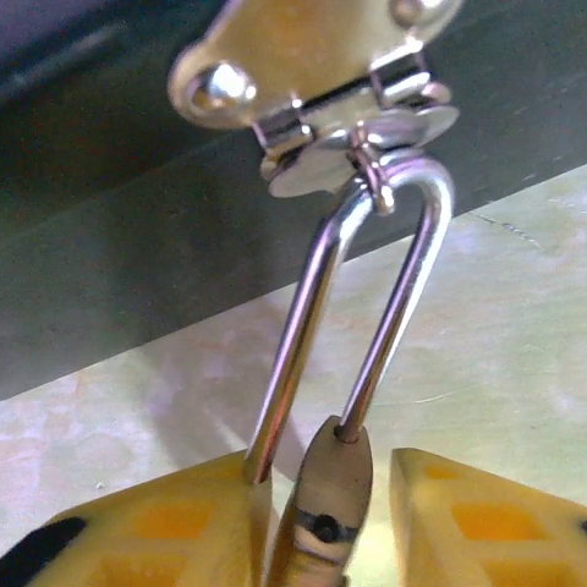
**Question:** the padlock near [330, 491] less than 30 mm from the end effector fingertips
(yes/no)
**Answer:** yes

